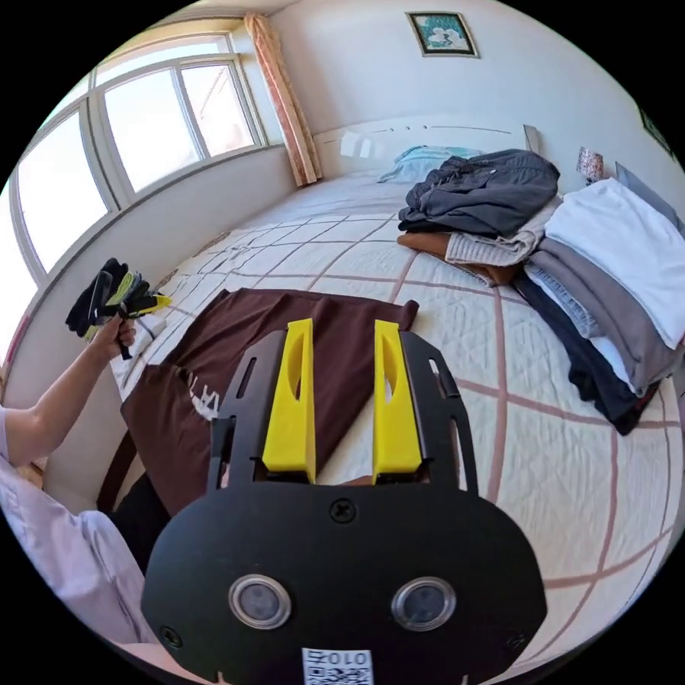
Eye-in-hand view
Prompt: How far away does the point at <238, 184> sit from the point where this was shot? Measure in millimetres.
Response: 1267 millimetres

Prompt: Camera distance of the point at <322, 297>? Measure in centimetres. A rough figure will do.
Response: 41 centimetres

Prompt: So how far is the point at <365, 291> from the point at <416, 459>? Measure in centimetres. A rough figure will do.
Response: 37 centimetres

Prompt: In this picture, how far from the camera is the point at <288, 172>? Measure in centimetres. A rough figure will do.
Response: 160 centimetres

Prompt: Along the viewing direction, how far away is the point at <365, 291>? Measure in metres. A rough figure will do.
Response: 0.40 metres

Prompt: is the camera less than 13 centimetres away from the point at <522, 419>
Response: no

